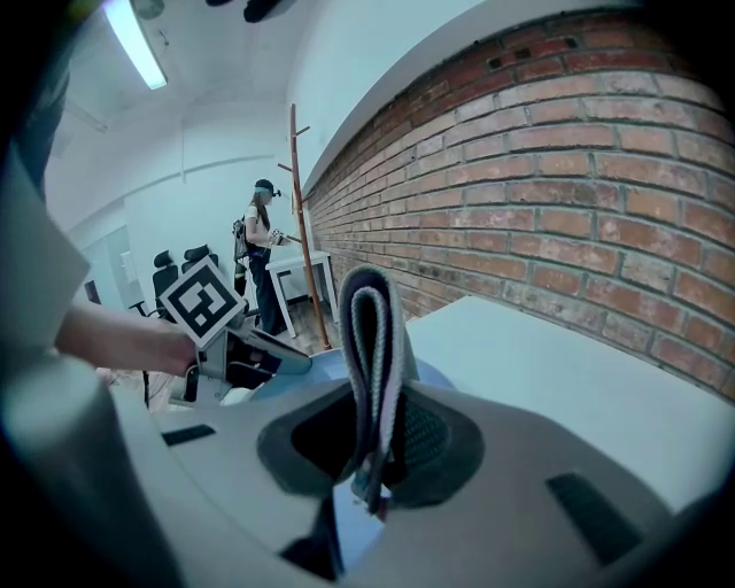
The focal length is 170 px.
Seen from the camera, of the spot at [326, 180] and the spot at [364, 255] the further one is the spot at [326, 180].
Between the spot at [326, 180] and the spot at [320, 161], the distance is 0.3 meters.
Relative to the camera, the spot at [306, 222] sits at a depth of 2.2 meters.
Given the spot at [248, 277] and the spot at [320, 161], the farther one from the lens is the spot at [248, 277].
